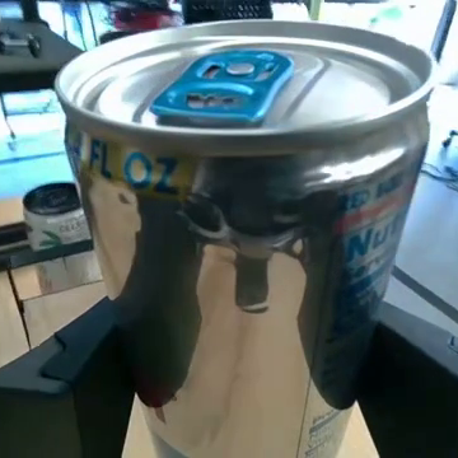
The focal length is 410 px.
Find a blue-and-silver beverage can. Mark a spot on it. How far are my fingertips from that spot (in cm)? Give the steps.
Where the fingertips would meet: at (250, 298), depth ≈ 10.9 cm
Blue-and-silver beverage can: at (239, 218), depth ≈ 5.4 cm
Forward = object depth - fingertip depth = 5.4 - 10.9 = -5.5 cm
Right of the fingertips ≈ -0.7 cm
Down from the fingertips ≈ -2.0 cm
Straight-line distance = sqrt(forward^2 + right^2 + down^2) = sqrt((-5.5)^2 + (-0.7)^2 + (-2.0)^2) = 5.9 cm
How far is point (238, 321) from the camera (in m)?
0.063
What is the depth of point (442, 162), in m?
2.981
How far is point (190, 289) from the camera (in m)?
0.061
